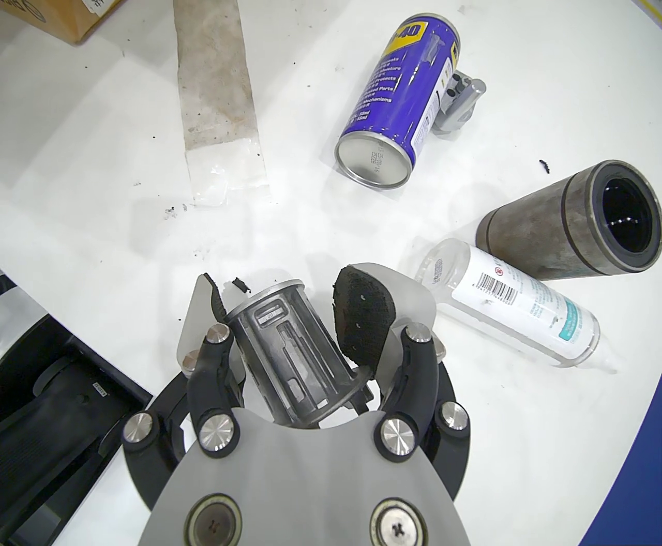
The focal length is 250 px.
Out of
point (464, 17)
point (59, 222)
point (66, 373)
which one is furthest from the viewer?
point (66, 373)

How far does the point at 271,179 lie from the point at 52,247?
0.454 feet

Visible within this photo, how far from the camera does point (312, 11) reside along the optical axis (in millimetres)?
177

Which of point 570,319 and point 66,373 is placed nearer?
point 570,319

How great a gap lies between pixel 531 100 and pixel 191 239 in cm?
27.8

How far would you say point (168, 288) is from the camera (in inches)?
5.80

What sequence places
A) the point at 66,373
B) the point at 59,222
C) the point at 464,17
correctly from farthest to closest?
the point at 66,373
the point at 464,17
the point at 59,222

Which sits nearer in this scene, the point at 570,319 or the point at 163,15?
the point at 570,319

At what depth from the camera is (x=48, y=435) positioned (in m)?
0.431

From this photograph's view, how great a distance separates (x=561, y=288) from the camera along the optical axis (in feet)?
0.548

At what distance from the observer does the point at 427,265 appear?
15.5cm

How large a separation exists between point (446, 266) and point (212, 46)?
0.701 feet

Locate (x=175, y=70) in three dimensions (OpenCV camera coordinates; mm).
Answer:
(-98, -134, 163)

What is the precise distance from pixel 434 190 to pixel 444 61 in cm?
7.2

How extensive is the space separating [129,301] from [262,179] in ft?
0.352

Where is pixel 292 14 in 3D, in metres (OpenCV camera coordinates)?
(-0.019, -0.188, 0.175)

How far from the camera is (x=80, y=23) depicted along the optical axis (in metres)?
0.151

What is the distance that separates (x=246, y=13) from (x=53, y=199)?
7.29 inches

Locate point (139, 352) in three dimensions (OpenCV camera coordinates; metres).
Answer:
(-0.103, 0.050, 0.142)

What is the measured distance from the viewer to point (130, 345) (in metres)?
0.142

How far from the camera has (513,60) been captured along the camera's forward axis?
187mm

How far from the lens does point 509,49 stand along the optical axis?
0.188 meters
